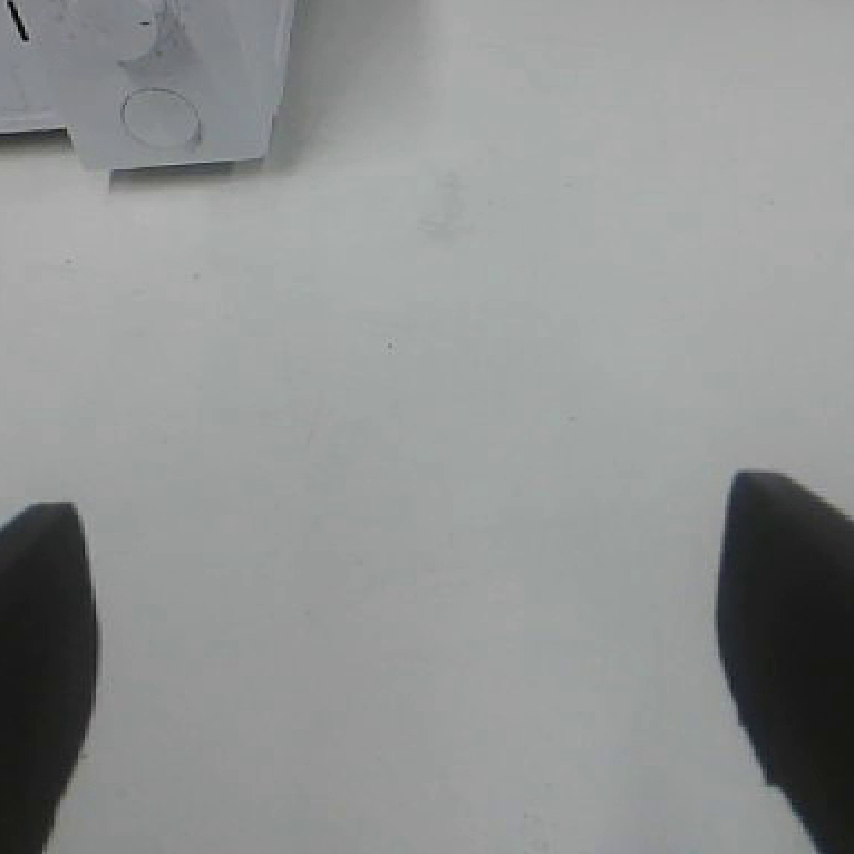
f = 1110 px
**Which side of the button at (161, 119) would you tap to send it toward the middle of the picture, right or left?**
Left.

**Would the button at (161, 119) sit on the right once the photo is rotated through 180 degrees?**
Yes.

